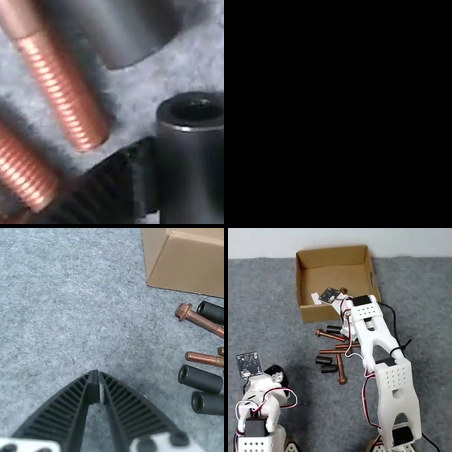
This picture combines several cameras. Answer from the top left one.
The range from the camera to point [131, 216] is 11.1 centimetres.
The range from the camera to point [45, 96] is 11.2 centimetres.
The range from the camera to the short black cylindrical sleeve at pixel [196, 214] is 11.2 centimetres.
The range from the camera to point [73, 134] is 11.5 centimetres.
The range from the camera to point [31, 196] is 12.5 centimetres.
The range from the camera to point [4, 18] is 10.2 centimetres.
